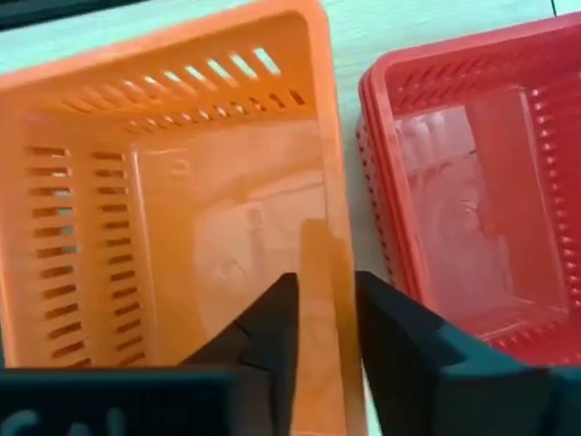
**How far away from the fingertips is the red basket located at (512, 135)? (in m)**
0.179 metres

**How much approach distance remains between the fingertips and the orange basket located at (162, 175)? (in m)**
0.063 metres

**Do you need to move left to be aligned with the orange basket located at (162, 175)?**
yes

**In the camera on the hand, the orange basket located at (162, 175) is how much up or down from the gripper center line? (in m)**
up by 0.018 metres

